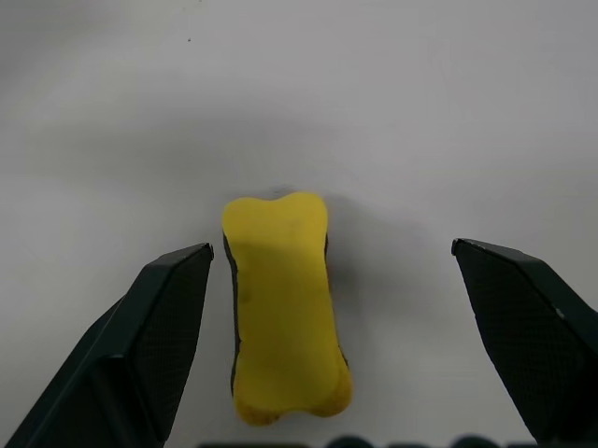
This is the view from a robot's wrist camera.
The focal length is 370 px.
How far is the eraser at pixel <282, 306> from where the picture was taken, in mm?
~115 millimeters
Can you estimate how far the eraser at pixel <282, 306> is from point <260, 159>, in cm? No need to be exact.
~7 centimeters
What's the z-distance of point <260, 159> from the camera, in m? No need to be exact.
~0.16 meters
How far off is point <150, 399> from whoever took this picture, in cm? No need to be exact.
~7 centimeters
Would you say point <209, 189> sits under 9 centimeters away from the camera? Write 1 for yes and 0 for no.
0
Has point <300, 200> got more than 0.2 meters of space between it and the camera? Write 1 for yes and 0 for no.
0
